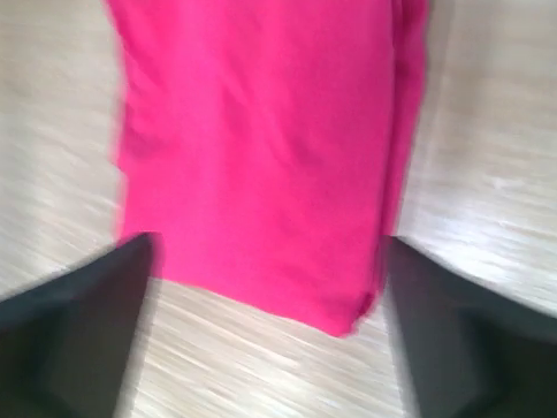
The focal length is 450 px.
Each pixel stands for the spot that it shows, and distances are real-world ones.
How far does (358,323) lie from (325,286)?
0.055 meters

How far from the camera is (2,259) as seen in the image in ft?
1.573

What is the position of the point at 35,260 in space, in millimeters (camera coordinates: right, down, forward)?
(-244, 52, 450)

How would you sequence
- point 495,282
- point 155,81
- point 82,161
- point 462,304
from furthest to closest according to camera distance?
point 82,161 → point 155,81 → point 495,282 → point 462,304

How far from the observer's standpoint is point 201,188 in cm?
27.7

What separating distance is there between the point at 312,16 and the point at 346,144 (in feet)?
0.211

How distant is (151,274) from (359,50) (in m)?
0.140

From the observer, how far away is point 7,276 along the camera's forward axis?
18.99 inches

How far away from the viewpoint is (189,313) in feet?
1.186

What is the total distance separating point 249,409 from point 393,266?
0.269 m

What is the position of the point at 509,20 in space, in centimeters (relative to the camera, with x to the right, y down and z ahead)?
(11.0, -9.0, 20.9)

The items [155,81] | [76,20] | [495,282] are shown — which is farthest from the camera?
[76,20]

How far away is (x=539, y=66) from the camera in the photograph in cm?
20.8

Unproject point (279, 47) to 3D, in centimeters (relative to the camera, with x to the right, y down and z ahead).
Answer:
(0.0, -8.3, 22.7)

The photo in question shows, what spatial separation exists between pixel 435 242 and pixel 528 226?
1.86 inches

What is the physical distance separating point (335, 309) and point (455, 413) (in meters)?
0.167

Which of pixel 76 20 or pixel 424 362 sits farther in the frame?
pixel 76 20

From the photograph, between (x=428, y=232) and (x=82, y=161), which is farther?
(x=82, y=161)

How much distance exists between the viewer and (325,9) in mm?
211

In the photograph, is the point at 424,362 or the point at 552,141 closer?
the point at 424,362

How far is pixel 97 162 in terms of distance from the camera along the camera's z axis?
372 mm

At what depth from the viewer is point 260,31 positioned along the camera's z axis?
0.232m

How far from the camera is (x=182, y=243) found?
293 mm
